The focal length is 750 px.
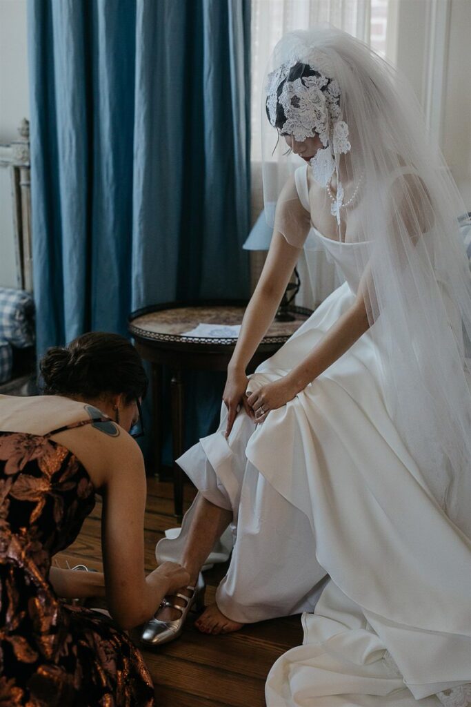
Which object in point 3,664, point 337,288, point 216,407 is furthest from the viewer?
point 216,407

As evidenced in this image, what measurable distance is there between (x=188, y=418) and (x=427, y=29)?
5.28 feet

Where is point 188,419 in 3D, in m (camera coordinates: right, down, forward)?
(-0.18, 0.25, 2.91)

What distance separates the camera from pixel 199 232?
2855 mm

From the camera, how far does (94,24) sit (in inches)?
108

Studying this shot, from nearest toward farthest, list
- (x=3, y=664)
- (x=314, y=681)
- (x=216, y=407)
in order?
(x=3, y=664) < (x=314, y=681) < (x=216, y=407)

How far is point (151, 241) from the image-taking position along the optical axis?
8.90 ft

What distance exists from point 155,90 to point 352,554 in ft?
5.71

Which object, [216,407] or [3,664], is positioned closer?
[3,664]

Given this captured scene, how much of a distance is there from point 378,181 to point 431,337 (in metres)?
0.40

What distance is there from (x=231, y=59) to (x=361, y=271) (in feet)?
3.65

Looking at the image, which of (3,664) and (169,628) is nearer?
(3,664)

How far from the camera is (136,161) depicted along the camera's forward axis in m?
2.68

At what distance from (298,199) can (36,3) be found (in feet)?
4.56

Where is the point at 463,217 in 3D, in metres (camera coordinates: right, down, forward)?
(0.61, -0.36, 2.00)

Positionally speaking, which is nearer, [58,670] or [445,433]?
[58,670]

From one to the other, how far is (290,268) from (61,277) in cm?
117

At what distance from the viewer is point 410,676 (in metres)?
1.59

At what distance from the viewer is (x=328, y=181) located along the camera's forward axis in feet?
6.18

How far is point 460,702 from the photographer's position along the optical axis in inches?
62.0

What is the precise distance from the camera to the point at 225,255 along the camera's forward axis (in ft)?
9.29

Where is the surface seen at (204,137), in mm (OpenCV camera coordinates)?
(-113, -784, 2738)

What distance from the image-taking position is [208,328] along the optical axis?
95.2 inches
